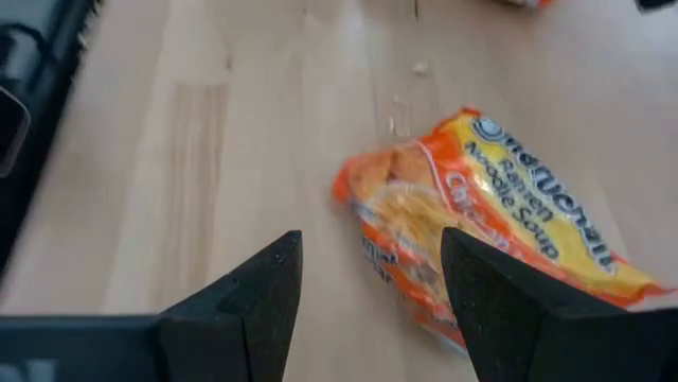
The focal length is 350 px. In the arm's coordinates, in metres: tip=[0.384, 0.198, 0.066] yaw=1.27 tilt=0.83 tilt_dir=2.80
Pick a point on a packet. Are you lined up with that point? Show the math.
Packet: at (460, 179)
Going straight down, the gripper lands at: (355, 287)
Offset right in the picture ~ 0.046 m
Offset up in the picture ~ 0.043 m
Picture right, in the arm's axes = (cos(yaw), sin(yaw)) = (cos(1.27), sin(1.27)) = (0.296, 0.955)
Picture up, in the arm's axes = (-sin(yaw), cos(yaw)) = (-0.955, 0.296)
Move = offset right * picture right + offset up * picture up = 0.046 * (0.296, 0.955) + 0.043 * (-0.955, 0.296) = (-0.027, 0.057) m
Goal = tip + move = (0.384, 0.198) + (-0.027, 0.057) = (0.357, 0.255) m
Length of the move = sqrt((-0.027)**2 + 0.057**2) = 0.063 m
Lined up (within 0.02 m)? 0.063 >= 0.02, so no
